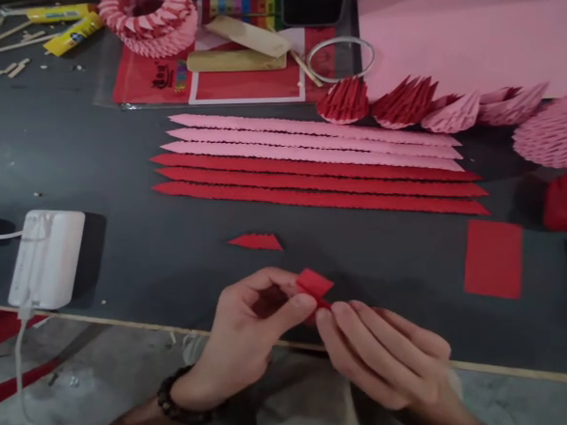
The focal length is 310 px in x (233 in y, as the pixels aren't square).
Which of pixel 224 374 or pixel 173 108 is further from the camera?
pixel 173 108

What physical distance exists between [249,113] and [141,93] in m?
0.157

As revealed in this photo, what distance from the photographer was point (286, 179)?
1.212ft

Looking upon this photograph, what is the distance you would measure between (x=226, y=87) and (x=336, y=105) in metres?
0.164

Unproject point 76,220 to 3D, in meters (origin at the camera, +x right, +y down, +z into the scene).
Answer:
(-0.263, 0.012, 0.368)

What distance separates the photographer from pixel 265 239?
0.372 m

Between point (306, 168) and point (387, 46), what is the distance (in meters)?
0.230

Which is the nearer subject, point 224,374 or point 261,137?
point 224,374

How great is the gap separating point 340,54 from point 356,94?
147mm

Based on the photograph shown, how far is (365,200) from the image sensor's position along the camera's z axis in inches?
14.47

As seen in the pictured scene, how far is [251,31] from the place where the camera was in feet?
1.164

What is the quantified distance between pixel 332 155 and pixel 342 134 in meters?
0.037

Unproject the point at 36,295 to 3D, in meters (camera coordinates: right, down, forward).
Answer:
(-0.295, 0.129, 0.359)

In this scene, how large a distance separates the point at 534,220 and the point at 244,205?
0.318m

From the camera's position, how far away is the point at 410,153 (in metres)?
0.363

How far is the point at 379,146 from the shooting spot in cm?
36.6

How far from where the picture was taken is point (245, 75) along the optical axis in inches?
14.59

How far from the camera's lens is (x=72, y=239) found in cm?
36.8

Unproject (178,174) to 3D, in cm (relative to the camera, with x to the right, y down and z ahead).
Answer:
(-13.3, -6.6, 37.2)

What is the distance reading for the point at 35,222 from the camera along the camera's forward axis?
35.5cm
